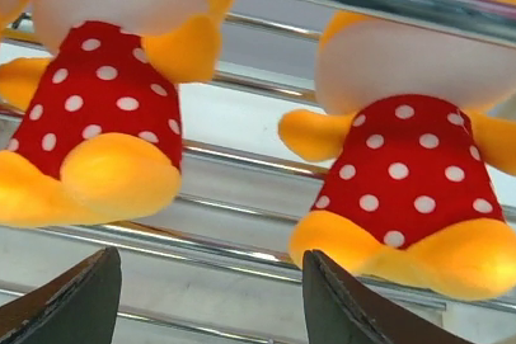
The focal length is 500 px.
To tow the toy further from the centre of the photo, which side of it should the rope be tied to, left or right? left
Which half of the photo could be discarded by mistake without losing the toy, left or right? right
